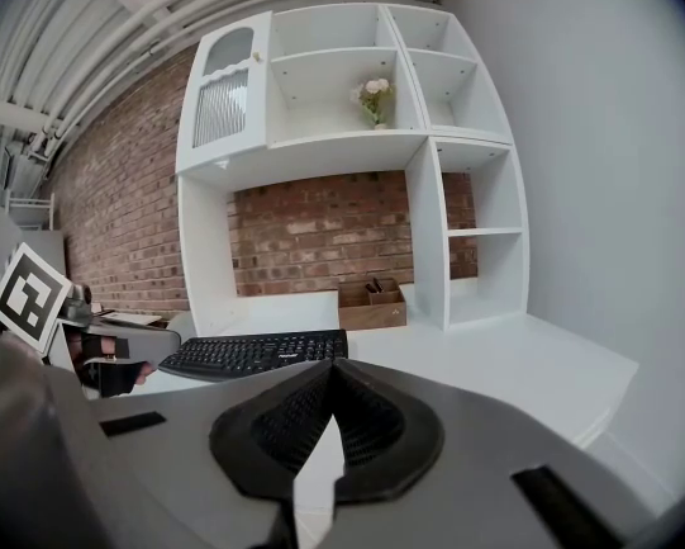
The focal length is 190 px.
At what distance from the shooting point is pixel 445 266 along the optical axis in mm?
443

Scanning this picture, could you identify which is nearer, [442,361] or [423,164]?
[442,361]

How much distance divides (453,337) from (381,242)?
1.446 feet

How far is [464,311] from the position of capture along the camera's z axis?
549 mm

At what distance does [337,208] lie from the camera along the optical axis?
72.4 cm

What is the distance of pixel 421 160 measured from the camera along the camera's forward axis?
474 mm

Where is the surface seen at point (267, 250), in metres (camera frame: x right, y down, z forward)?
(-0.309, -0.099, 0.753)

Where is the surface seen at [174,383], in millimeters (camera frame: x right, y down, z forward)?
(-343, 230, 285)

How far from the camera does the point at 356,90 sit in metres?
0.481

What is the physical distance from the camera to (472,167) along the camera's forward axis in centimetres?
55.8

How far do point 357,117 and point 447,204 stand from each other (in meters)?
0.502

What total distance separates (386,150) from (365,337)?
1.709 ft

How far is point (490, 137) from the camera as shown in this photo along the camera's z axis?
386 millimetres

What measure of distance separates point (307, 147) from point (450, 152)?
404 mm

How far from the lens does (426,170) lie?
0.458 meters

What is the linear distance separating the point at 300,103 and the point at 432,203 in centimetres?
62.5

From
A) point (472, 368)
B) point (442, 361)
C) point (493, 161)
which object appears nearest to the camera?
point (472, 368)

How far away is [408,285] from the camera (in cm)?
68.9

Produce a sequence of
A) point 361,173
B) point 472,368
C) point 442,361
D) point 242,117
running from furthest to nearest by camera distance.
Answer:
point 361,173 → point 242,117 → point 442,361 → point 472,368

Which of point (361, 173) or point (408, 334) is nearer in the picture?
point (408, 334)

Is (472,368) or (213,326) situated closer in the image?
(472,368)

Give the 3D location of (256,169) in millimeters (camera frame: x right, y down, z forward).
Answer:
(-262, -321, 504)

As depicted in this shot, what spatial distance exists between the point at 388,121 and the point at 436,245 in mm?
470
